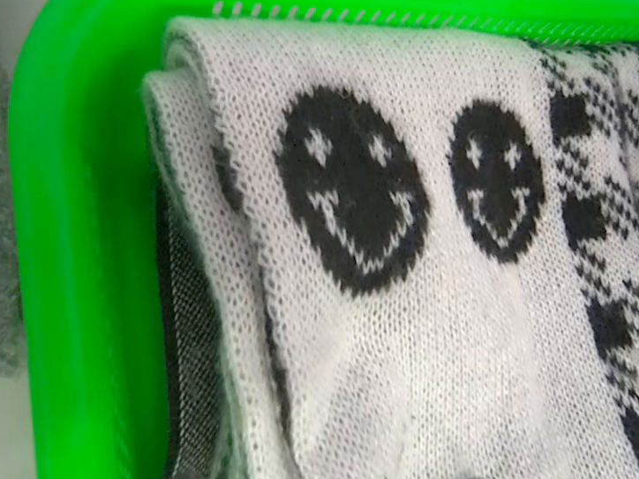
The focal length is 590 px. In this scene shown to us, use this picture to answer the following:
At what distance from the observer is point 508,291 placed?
22.8 cm

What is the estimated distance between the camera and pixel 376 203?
197 millimetres

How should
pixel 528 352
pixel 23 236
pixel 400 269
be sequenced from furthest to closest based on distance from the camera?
pixel 528 352 > pixel 400 269 > pixel 23 236

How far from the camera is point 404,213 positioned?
0.664 ft

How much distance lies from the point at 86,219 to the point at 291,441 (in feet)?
0.275

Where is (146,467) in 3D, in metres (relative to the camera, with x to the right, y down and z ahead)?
(-0.053, 0.065, 0.193)

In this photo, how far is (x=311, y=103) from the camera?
0.191 meters

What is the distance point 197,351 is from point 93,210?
0.179ft

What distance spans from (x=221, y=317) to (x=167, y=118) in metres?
0.057

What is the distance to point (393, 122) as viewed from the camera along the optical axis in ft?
0.675

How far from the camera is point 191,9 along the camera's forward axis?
0.663ft

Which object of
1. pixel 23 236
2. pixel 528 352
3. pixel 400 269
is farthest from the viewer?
pixel 528 352

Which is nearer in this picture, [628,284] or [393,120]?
[393,120]

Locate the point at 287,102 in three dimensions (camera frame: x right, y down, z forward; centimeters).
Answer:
(-1.0, -4.2, 18.7)

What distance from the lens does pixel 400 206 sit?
0.661 ft

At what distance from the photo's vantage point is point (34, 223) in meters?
0.171

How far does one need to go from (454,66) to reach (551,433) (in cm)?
13.6

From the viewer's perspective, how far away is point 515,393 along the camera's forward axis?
0.223 metres

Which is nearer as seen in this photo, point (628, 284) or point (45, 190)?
point (45, 190)

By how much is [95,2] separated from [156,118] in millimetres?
41

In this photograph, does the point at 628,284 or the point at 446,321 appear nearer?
the point at 446,321

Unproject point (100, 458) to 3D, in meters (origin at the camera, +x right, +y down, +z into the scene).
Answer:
(-0.059, 0.054, 0.169)

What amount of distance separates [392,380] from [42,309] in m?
0.105
